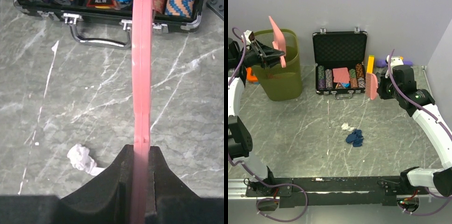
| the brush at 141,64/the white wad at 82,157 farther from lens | white wad |
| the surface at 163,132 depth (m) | 0.399 |
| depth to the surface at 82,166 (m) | 0.416 |
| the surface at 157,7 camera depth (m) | 0.383 |
